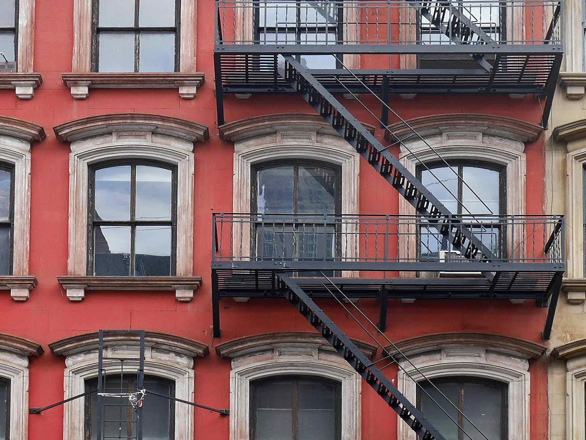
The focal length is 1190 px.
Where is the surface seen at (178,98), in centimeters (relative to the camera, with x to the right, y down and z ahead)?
(-151, -160, 1567)

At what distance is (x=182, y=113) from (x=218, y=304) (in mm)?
2605

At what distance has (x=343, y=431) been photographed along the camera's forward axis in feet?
49.2

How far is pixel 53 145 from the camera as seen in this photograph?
15643mm

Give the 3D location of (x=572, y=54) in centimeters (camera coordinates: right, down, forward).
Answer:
(367, -218, 1568)

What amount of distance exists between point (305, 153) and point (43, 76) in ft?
11.9

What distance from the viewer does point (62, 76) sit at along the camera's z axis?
51.1 feet

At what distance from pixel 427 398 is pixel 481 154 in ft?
10.5

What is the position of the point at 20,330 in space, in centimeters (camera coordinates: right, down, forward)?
(-349, 142, 1524)

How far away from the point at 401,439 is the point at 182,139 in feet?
15.6

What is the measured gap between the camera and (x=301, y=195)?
15571 mm

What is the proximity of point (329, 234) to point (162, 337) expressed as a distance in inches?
98.9

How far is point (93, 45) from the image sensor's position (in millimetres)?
15997

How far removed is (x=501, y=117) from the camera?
15.3m

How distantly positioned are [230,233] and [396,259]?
212 centimetres

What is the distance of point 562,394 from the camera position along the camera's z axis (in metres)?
15.0

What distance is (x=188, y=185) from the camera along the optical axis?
15.4 m

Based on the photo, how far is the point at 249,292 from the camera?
14.9 m
